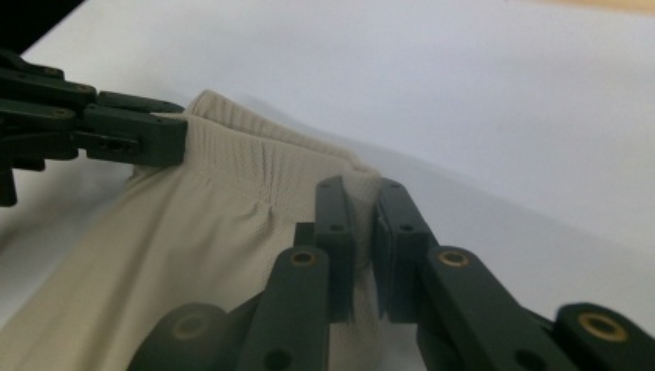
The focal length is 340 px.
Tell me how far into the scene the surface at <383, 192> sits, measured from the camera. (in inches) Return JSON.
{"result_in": 3.7}

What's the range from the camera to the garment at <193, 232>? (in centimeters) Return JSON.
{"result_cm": 14.1}

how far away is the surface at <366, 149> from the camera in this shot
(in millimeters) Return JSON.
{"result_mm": 143}

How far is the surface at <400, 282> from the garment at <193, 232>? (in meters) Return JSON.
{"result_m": 0.098}

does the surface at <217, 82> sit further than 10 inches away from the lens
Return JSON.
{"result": false}

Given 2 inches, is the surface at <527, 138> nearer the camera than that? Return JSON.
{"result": false}

